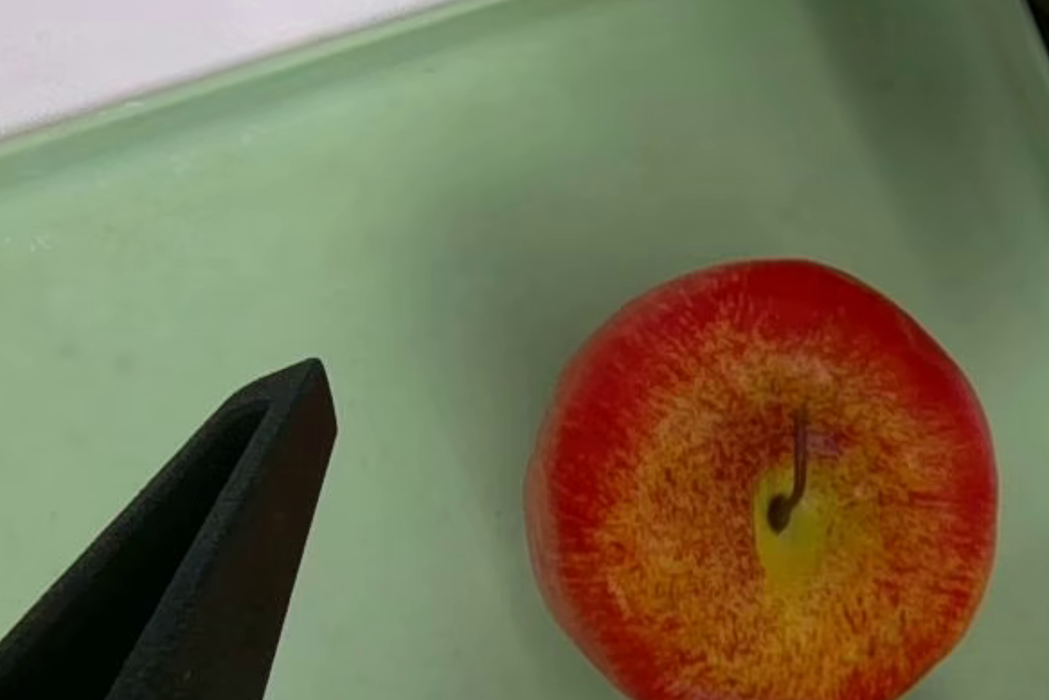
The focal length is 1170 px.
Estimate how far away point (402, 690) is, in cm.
22.5
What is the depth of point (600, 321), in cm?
23.6
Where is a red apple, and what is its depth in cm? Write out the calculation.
Position in the image: (763, 481)
Edges: (595, 332), (930, 667)
Apparent size = √((930 − 595)² + (667 − 332)²) = 474 px
Real size ≈ 7.2 cm
Depth = focal length × real size / apparent size = 1170 × 7.2 / 474 = 17.8 cm
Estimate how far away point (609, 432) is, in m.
0.170
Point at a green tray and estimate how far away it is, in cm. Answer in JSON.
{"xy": [387, 202], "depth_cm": 23.0}
